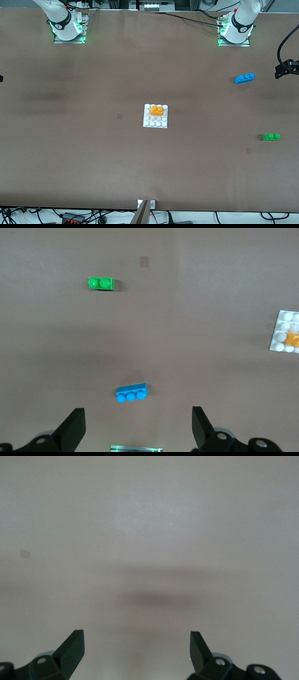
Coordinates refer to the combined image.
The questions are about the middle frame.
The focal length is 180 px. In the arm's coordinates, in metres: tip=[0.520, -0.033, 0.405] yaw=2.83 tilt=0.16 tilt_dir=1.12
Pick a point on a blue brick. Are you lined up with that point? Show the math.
Blue brick: at (131, 393)
Spot straight below the gripper: (150, 329)
Offset right in the image ~ -0.064 m
Offset up in the image ~ -0.196 m
Image right, in the arm's axes = (cos(yaw), sin(yaw)) = (cos(2.83), sin(2.83)) = (-0.952, 0.307)
Image up, in the arm's axes = (-sin(yaw), cos(yaw)) = (-0.307, -0.952)
Move = offset right * image right + offset up * image up = -0.064 * (-0.952, 0.307) + (-0.196) * (-0.307, -0.952) = (0.121, 0.167) m
Goal = tip + move = (0.520, -0.033) + (0.121, 0.167) = (0.641, 0.134) m
Length of the move = sqrt(0.121**2 + 0.167**2) = 0.206 m
Lined up (within 0.02 m)? 0.206 >= 0.02, so no
